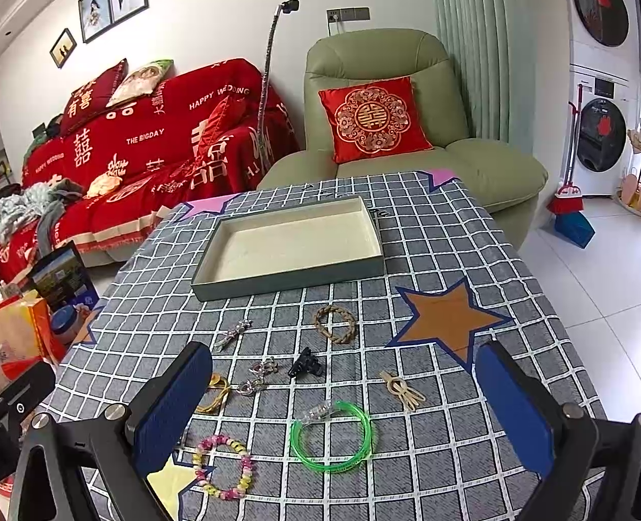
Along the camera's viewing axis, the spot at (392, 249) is 0.48 m out.
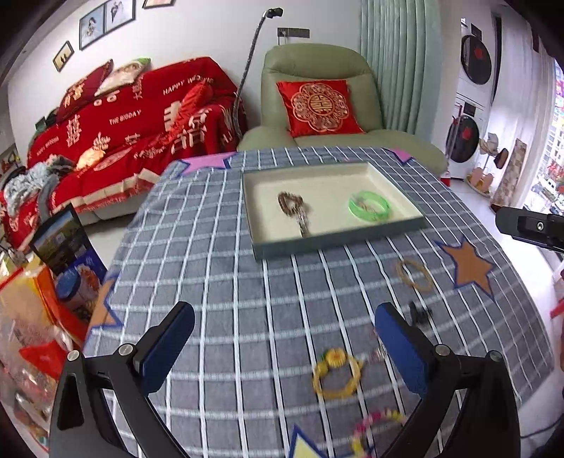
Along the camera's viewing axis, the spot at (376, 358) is 0.19 m out.
